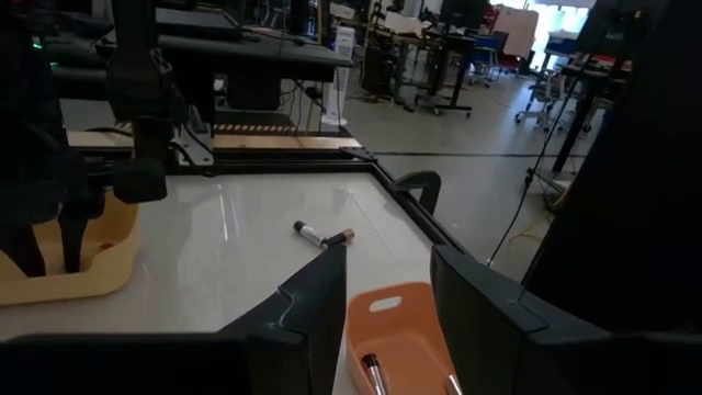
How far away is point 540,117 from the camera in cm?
479.0

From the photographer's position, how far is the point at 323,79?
0.998 metres

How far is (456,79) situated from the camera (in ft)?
16.639

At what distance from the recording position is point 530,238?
2277mm

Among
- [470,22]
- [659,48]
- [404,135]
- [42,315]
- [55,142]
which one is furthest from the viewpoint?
[470,22]

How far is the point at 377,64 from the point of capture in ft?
16.413

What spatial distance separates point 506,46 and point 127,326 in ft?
19.674

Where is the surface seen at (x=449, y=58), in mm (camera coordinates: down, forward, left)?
(-1972, 4939, -1328)

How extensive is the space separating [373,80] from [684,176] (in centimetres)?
440.2

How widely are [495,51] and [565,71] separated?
2.581 meters

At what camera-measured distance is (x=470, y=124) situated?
15.035 feet

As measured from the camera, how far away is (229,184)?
0.552m

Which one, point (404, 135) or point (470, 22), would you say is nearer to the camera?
point (404, 135)

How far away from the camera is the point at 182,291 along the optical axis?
1.158 feet

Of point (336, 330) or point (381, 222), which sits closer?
point (336, 330)

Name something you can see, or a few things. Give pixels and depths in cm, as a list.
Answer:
- battery (376, 381): 28.8 cm

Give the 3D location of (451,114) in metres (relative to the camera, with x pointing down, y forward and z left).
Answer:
(-1.171, 4.856, -1.332)

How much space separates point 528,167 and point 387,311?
142.29 inches
